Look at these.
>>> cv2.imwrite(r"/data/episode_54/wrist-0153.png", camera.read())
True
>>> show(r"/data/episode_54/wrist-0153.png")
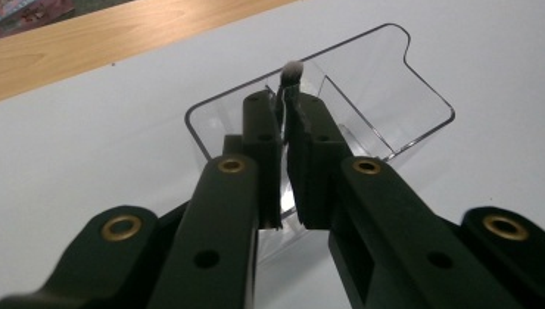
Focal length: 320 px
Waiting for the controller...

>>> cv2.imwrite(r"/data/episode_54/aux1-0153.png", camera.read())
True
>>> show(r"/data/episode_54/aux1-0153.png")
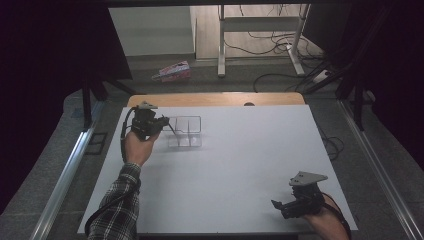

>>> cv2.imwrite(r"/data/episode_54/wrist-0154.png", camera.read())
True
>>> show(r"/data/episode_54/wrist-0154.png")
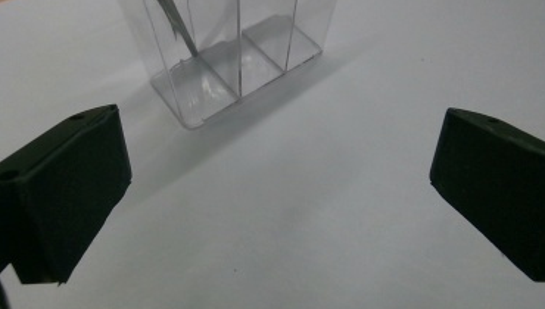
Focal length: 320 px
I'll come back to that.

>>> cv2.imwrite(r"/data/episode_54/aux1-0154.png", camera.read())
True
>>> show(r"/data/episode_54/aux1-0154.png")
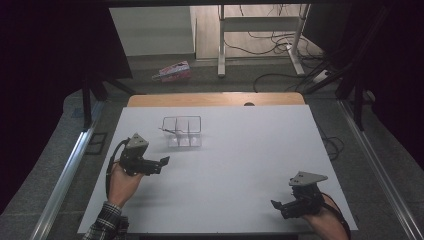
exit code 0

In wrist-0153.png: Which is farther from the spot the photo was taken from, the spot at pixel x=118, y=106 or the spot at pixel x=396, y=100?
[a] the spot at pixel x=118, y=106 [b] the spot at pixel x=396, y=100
[a] the spot at pixel x=118, y=106
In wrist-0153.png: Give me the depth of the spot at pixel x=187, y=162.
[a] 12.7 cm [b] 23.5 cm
[b] 23.5 cm
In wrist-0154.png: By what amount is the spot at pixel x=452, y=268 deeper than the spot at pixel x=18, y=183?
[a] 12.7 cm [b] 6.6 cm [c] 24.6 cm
[a] 12.7 cm
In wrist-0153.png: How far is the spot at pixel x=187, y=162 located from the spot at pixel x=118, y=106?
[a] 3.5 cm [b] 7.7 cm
[b] 7.7 cm
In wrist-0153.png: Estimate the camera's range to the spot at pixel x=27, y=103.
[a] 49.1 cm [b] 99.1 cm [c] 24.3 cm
[c] 24.3 cm
